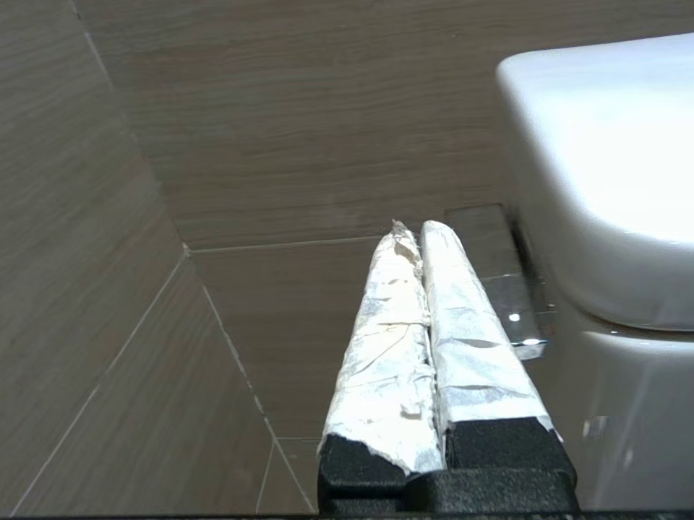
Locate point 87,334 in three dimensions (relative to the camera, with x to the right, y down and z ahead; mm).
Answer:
(-190, 55, 350)

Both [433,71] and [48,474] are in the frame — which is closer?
[48,474]

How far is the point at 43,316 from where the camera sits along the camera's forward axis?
31.0cm

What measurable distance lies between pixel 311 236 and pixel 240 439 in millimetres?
289

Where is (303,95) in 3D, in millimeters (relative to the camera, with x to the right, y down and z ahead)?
(-38, -149, 426)

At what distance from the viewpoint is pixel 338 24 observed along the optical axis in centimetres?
38.5

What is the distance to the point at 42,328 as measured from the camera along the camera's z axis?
0.310 m

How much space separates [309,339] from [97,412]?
0.929ft

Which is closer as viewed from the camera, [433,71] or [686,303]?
[686,303]

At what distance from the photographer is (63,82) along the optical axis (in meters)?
0.354

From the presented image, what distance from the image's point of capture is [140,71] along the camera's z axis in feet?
1.380

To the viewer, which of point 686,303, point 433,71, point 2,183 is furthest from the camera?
point 433,71

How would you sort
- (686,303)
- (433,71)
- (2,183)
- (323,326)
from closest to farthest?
(686,303) < (2,183) < (433,71) < (323,326)

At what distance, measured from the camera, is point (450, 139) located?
17.27 inches

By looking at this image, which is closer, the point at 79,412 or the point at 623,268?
the point at 623,268

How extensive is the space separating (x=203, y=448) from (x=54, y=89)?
372 mm

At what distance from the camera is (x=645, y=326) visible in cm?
14.8

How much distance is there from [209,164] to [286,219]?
9.5 centimetres

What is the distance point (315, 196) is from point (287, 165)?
1.72 inches

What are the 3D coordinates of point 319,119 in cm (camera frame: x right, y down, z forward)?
(-2.5, -13.2, 44.0)

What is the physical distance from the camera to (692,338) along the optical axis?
147 mm

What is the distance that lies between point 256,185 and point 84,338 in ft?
0.712

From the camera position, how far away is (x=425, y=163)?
457 mm
